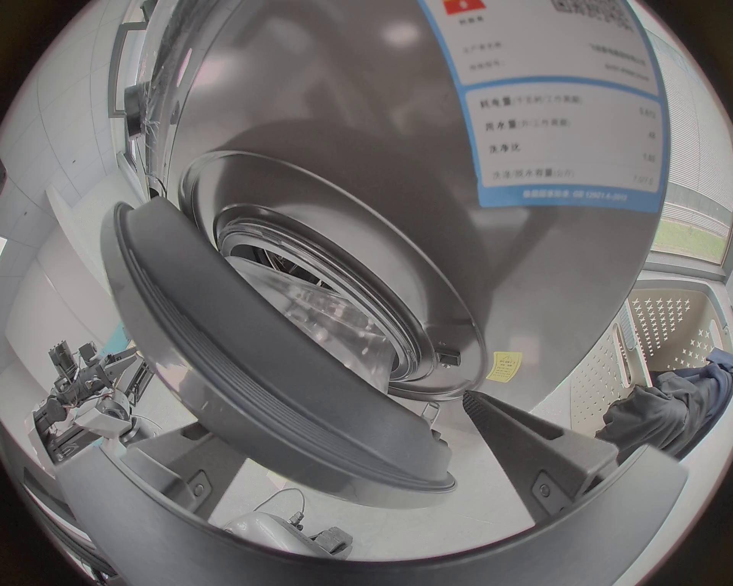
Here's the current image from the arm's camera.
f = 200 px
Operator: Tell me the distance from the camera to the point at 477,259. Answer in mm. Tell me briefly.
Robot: Looks like 70 millimeters.
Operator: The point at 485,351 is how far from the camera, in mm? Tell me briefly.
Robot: It's about 112 millimeters away.
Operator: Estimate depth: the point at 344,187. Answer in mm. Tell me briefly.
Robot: Looks like 77 millimeters.
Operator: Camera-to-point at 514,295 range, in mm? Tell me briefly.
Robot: Its depth is about 72 millimeters.
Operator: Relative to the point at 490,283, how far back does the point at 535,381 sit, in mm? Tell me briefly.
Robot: 34 millimeters farther.
